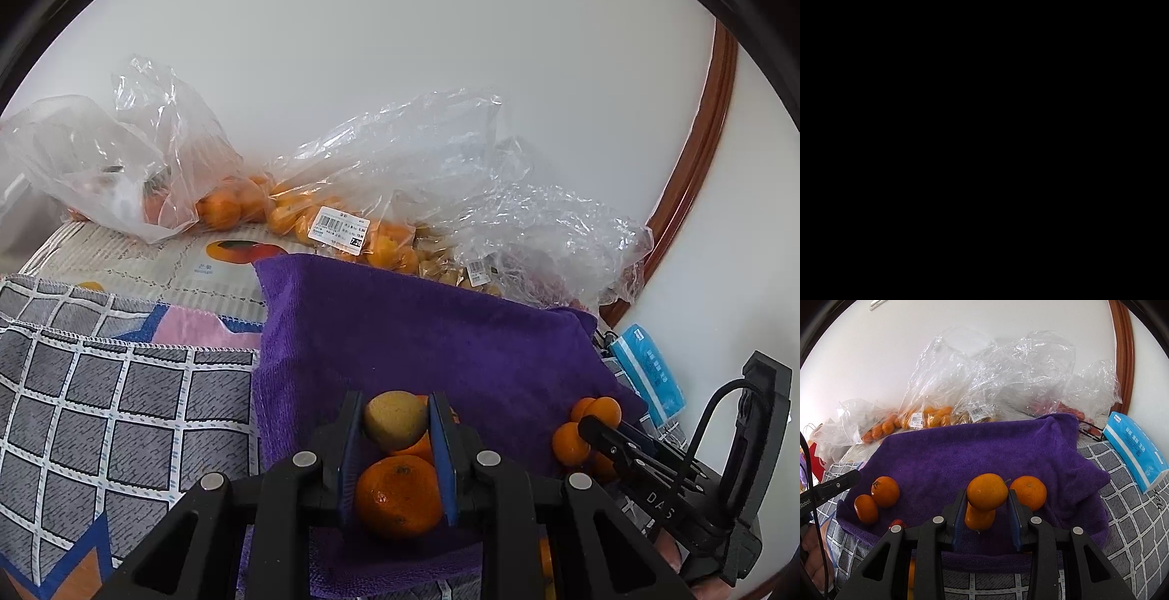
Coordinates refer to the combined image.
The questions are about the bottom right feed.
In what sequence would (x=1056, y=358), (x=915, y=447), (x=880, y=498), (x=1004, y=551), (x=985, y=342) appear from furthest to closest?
(x=985, y=342)
(x=915, y=447)
(x=1056, y=358)
(x=880, y=498)
(x=1004, y=551)

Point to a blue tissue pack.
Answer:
[1135,450]

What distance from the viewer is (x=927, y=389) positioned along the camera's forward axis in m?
0.30

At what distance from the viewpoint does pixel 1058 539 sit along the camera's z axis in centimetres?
6.3

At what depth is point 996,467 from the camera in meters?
0.20

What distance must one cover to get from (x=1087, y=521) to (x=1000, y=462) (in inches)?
5.58

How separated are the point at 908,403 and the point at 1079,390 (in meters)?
0.44

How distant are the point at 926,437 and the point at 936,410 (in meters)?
0.10

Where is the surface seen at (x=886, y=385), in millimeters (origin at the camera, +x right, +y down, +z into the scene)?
(-335, -239, 340)

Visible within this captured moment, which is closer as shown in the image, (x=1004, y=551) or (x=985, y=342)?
(x=1004, y=551)

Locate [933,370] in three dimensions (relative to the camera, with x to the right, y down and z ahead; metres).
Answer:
(-0.127, -0.207, 0.276)

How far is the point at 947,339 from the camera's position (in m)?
0.27

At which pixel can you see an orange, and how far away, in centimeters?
(987,495), 10.2 centimeters

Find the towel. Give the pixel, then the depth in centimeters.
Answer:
(975, 452), 22.9 centimeters

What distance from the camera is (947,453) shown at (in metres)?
0.24

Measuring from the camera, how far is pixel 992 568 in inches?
3.36

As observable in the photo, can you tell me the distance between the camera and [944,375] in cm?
29.1

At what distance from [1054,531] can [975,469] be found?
5.73 inches

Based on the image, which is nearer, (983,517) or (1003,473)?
(983,517)

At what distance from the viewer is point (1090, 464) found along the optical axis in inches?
5.29

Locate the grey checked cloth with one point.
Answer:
(1123, 531)
